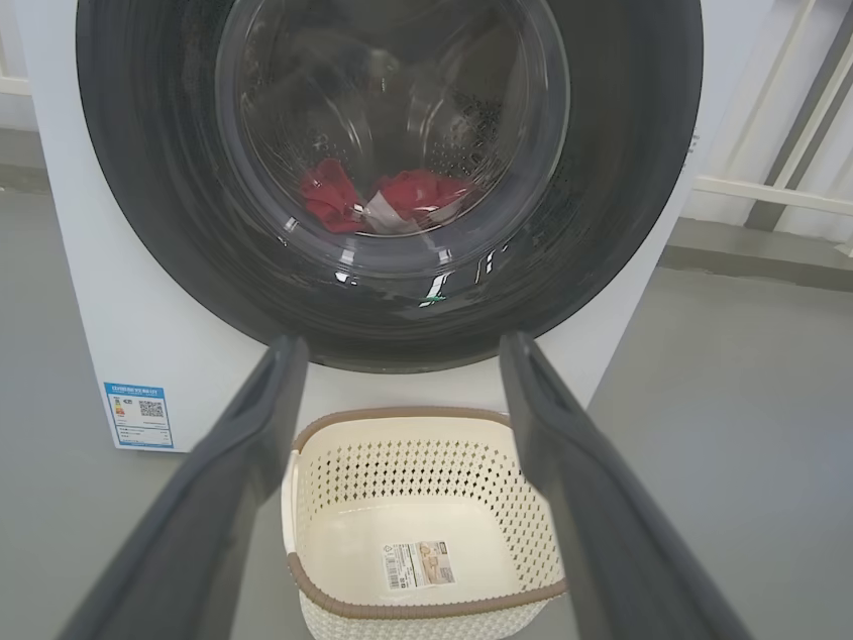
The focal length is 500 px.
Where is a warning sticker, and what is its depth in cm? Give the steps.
Pixel: (418, 562)
Opposite edges: (383, 568), (449, 562)
Size in the image = √((449 - 383)² + (568 - 562)²) = 66 px
True size ≈ 7.6 cm
Distance = focal length · true size / size in the image = 500 · 7.6 / 66 = 57.6 cm
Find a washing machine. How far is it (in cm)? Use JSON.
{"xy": [378, 108], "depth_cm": 49.4}
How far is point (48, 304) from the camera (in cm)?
84.4
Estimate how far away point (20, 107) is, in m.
1.13
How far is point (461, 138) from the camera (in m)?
0.50
